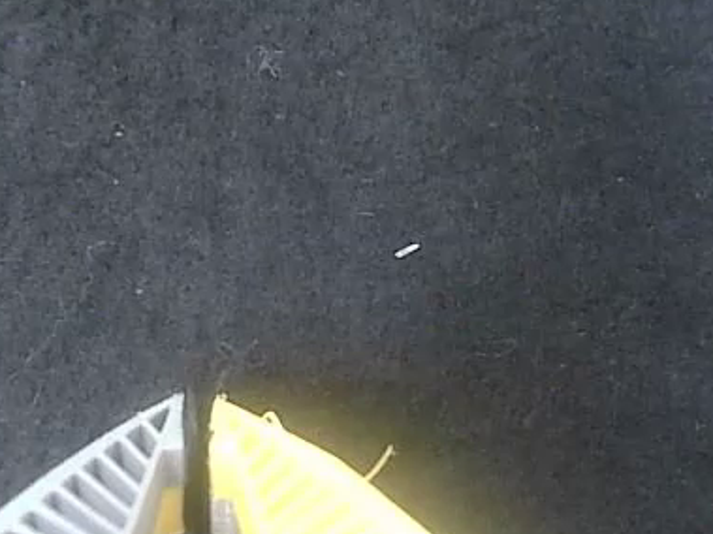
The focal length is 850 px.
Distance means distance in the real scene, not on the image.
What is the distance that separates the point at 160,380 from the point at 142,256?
21 mm

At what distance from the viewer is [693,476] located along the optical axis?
0.498 feet

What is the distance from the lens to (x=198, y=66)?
150mm

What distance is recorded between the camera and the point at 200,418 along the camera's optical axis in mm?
141

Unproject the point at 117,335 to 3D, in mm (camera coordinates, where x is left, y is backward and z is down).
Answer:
(40, -142, 12)

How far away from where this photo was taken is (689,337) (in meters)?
0.15

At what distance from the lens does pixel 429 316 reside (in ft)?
0.49

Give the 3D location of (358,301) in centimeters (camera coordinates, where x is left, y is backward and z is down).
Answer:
(0.0, -14.8, 0.6)

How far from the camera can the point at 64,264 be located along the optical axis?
0.14 m

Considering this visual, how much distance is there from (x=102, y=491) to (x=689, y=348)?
104 mm

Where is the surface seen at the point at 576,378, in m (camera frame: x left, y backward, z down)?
(-0.038, -0.152, 0.019)

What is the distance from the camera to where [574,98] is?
15.9 centimetres

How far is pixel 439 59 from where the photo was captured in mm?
156

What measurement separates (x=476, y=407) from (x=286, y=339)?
0.113 feet

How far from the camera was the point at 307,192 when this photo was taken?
5.89 inches

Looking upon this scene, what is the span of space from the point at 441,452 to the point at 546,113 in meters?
0.06

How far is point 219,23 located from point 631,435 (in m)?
0.10

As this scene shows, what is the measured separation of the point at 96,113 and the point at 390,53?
2.09 inches
